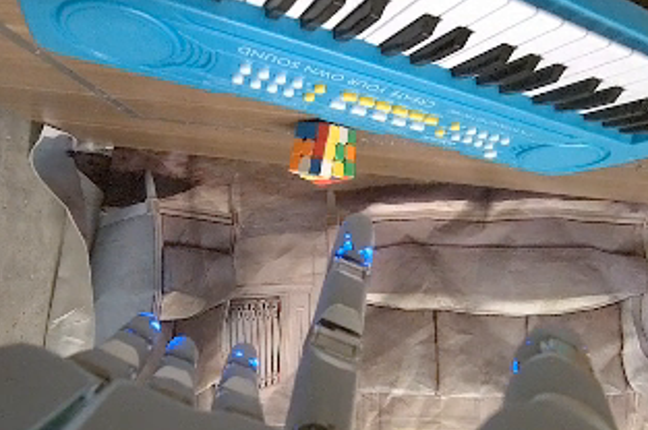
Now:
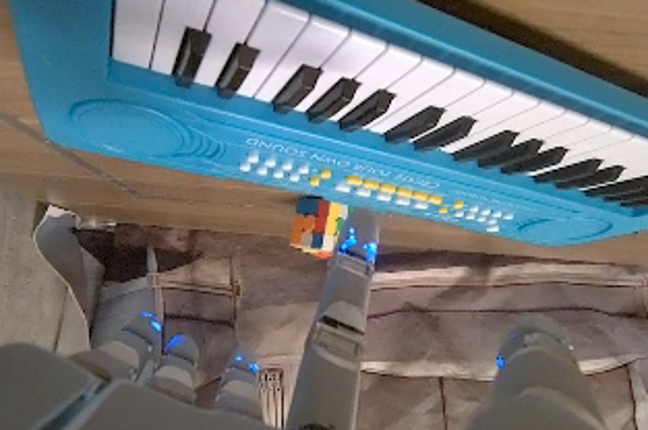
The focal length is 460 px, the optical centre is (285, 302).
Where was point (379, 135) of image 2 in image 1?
[374, 46]
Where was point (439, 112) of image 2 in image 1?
[435, 21]
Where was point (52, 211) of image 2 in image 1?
[47, 132]
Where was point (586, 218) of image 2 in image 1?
[585, 144]
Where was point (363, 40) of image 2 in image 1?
out of view
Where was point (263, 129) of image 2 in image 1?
[255, 36]
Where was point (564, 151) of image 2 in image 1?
[562, 69]
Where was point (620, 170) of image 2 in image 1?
[619, 92]
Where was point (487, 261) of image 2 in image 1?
[489, 195]
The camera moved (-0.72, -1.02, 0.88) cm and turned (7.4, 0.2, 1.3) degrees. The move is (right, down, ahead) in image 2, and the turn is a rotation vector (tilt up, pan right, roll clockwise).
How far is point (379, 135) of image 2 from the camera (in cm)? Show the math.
Match in image 1: (374, 46)
Lens distortion: small, but non-square pixels can throw off triangulation
Depth by eye ≈ 25.2 cm
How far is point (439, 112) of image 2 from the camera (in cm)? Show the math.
Match in image 1: (435, 21)
Lens distortion: small, but non-square pixels can throw off triangulation
Depth by eye ≈ 21.8 cm
